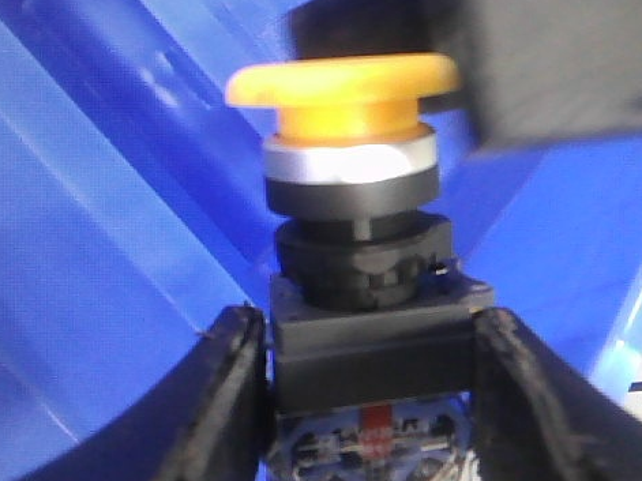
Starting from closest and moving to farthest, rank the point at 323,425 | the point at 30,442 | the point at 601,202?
the point at 323,425 < the point at 30,442 < the point at 601,202

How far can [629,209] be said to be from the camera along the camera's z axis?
0.301 metres

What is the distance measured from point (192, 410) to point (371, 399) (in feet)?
0.117

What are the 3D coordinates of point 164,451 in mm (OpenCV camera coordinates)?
(-16, 22, 73)

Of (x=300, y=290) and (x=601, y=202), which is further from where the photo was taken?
(x=601, y=202)

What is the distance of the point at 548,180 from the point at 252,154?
11.54 inches

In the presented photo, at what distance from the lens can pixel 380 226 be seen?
10.9cm

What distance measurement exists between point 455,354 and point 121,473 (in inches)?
2.30

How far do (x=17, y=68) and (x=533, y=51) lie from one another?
0.401ft

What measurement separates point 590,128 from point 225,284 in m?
0.100

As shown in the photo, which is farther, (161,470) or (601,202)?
(601,202)

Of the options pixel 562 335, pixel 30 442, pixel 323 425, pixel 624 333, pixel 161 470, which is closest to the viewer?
pixel 161 470

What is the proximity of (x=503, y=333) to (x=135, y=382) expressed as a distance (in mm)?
137

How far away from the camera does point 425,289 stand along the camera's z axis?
0.113 meters

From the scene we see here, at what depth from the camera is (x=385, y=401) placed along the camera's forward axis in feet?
0.357

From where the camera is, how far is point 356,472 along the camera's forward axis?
0.375ft

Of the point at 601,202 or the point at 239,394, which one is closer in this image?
the point at 239,394

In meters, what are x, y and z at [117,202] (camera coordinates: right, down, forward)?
(-0.047, -0.009, 0.161)

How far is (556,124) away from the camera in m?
0.092

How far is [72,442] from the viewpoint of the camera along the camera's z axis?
286mm

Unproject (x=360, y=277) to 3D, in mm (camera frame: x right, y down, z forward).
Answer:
(6, 6, 106)

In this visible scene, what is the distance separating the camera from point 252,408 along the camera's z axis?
0.105 meters

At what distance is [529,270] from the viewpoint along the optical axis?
1.087 feet
